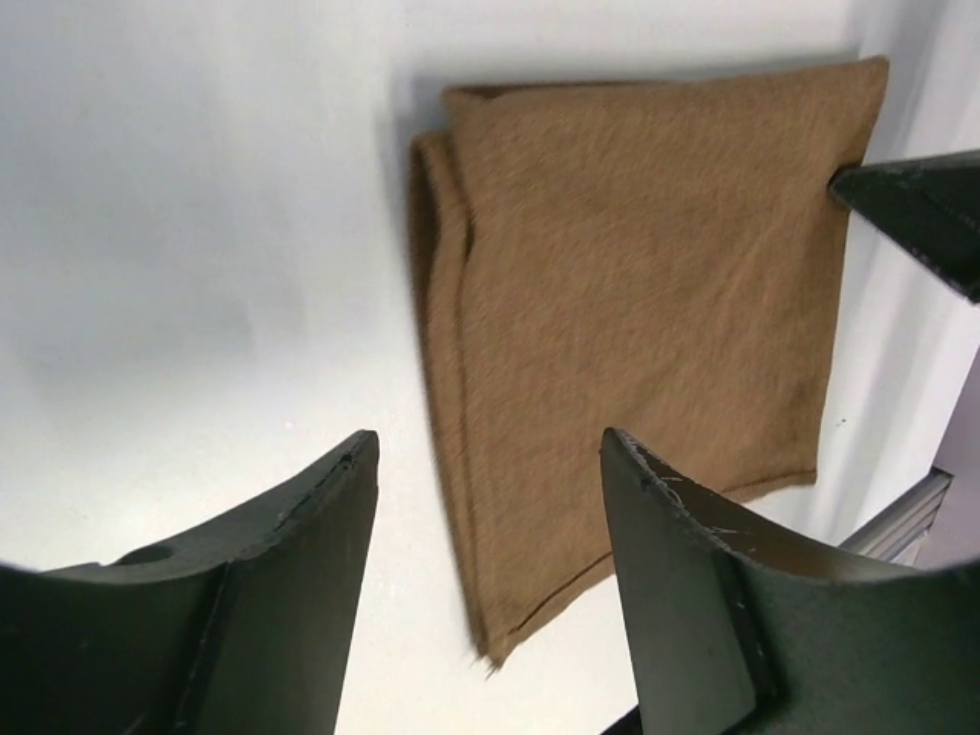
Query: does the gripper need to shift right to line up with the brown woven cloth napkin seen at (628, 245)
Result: yes
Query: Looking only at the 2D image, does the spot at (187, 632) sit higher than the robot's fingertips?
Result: no
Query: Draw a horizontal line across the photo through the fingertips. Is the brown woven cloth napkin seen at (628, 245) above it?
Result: yes
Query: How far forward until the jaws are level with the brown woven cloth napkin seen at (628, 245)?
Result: 98 millimeters
